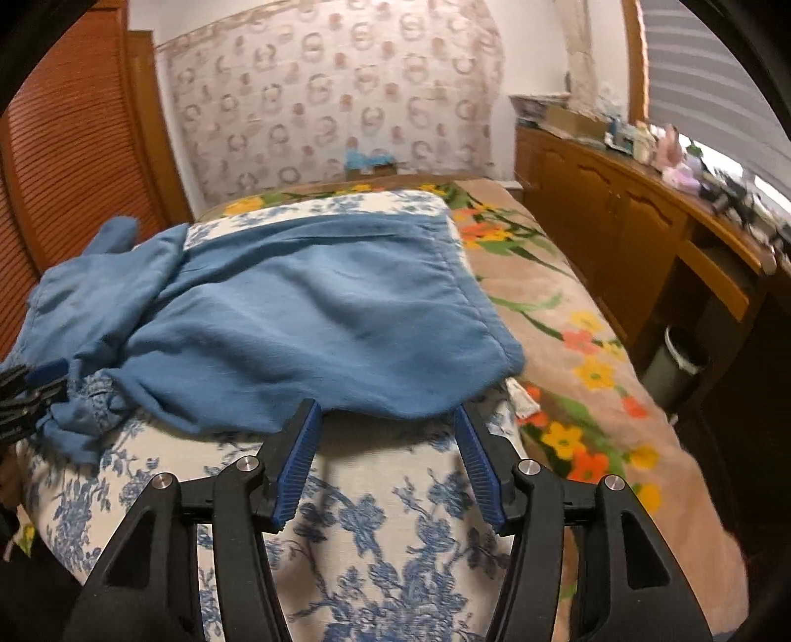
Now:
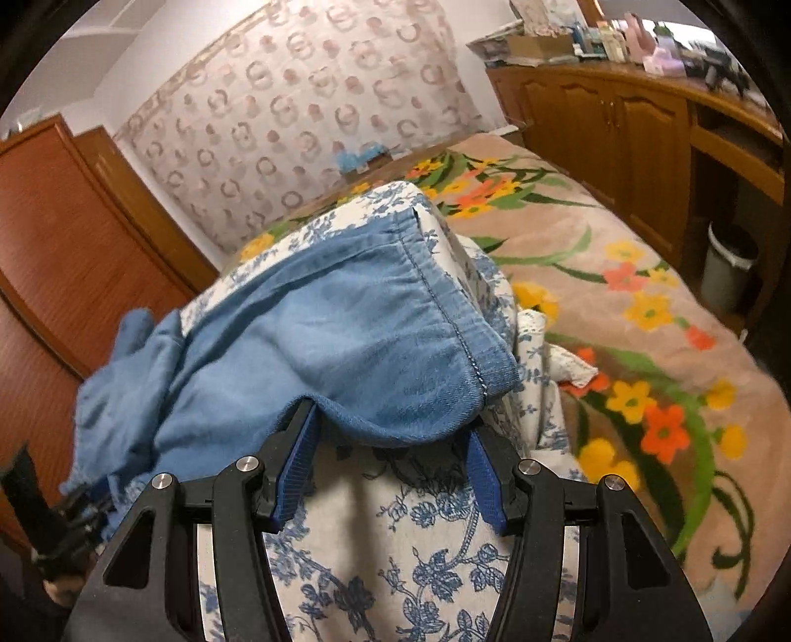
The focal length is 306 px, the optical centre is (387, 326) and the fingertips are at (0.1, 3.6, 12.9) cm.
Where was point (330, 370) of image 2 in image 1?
[374, 311]
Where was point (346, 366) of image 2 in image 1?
[389, 311]
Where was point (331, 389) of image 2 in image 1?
[369, 328]
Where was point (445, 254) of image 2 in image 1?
[466, 261]
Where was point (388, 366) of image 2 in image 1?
[427, 322]
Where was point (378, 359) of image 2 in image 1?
[418, 314]
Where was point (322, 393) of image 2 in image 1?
[354, 333]
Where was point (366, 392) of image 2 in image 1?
[403, 336]
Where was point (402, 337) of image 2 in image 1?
[438, 304]
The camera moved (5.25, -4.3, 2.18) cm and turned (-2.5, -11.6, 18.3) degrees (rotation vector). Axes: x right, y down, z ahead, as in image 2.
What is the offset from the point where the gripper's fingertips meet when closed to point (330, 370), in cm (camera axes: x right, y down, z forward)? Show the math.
Match in image 1: (374, 311)
Lens distortion: small
With the camera's turn undone = (374, 311) rotated by (2.5, 11.6, -18.3) degrees = (429, 293)
Parallax in x = 429 - 330 = 99 px
Pixels from centre = 429 - 387 = 42 px
Depth = (focal length * move right - pixels from centre * move ahead) / parallax = (306 * 5.25 - 42 * 2.18) / 99 = (1606.5 - 91.56) / 99 = 1514.94 / 99 = 15.3 cm
Right of the camera = (x - centre x) * depth / focal length = (330 - 387) * 15.3 / 306 = -2.9 cm
Down from the camera = (y - centre y) * depth / focal length = (370 - 326) * 15.3 / 306 = 2.2 cm
From the fingertips = (right, down, depth) - fingertips = (-2.9, 2.2, 15.3) - (0.1, 3.6, 12.9) = (-3.0, -1.4, 2.4) cm
Between the fingers? no
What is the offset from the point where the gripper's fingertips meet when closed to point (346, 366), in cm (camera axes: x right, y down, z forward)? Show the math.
Match in image 1: (389, 311)
Lens distortion: small
With the camera's turn undone = (389, 311) rotated by (2.5, 11.6, -18.3) degrees = (444, 287)
Parallax in x = 444 - 346 = 98 px
Pixels from centre = 444 - 387 = 57 px
Depth = (focal length * move right - pixels from centre * move ahead) / parallax = (306 * 5.25 - 57 * 2.18) / 98 = (1606.5 - 124.26) / 98 = 1482.24 / 98 = 15.1 cm
Right of the camera = (x - centre x) * depth / focal length = (346 - 387) * 15.1 / 306 = -2.0 cm
Down from the camera = (y - centre y) * depth / focal length = (366 - 326) * 15.1 / 306 = 2.0 cm
From the fingertips = (right, down, depth) - fingertips = (-2.0, 2.0, 15.1) - (0.1, 3.6, 12.9) = (-2.1, -1.6, 2.2) cm
Between the fingers? no
